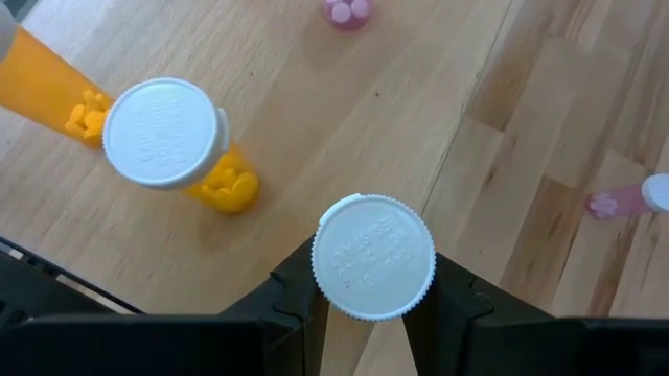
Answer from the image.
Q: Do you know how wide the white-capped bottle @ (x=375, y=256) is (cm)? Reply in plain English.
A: From the image, the width of the white-capped bottle @ (x=375, y=256) is estimated at 2.6 cm.
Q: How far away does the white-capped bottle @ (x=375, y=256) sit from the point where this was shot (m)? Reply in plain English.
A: Looking through the camera, the white-capped bottle @ (x=375, y=256) is about 0.071 m away.
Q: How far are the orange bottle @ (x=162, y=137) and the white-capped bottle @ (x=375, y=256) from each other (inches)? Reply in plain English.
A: From the orange bottle @ (x=162, y=137) to the white-capped bottle @ (x=375, y=256) it is 2.2 in.
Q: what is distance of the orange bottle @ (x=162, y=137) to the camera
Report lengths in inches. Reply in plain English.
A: From the lens, the orange bottle @ (x=162, y=137) is about 3.0 in away.
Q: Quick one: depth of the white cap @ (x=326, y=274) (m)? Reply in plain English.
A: Along the camera's viewing axis, the white cap @ (x=326, y=274) is 0.070 m out.
